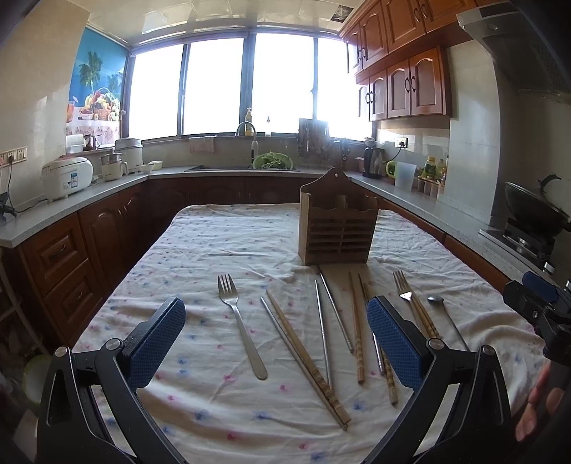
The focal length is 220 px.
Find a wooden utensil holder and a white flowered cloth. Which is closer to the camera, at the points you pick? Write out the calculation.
Wooden utensil holder: at (338, 218), depth ≈ 39.4 cm
White flowered cloth: at (205, 397), depth ≈ 16.8 cm
Compare the depths: 16.8 < 39.4
Closer to the camera: white flowered cloth
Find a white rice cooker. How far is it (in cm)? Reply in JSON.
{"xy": [129, 149], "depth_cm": 142.0}
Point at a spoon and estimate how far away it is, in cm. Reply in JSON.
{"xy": [435, 298], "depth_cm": 30.2}
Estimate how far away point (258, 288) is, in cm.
35.1
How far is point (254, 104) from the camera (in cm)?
186.0
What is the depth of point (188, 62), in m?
1.635
